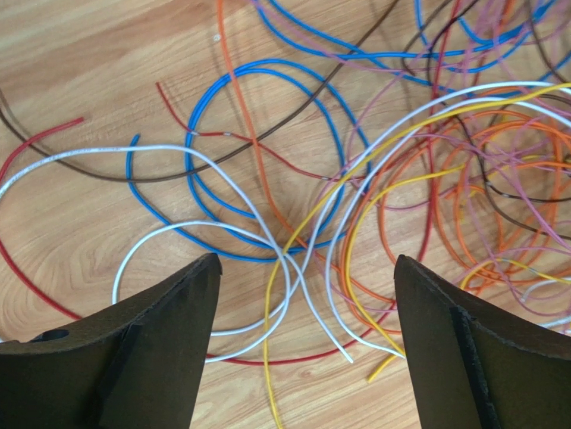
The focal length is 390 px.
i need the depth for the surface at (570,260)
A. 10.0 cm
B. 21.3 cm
B. 21.3 cm

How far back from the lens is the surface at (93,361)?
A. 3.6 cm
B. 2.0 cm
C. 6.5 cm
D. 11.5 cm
C. 6.5 cm

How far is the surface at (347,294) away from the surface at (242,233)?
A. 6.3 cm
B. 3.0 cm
A. 6.3 cm

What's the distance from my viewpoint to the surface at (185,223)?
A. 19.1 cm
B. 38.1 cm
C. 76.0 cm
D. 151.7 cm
A. 19.1 cm

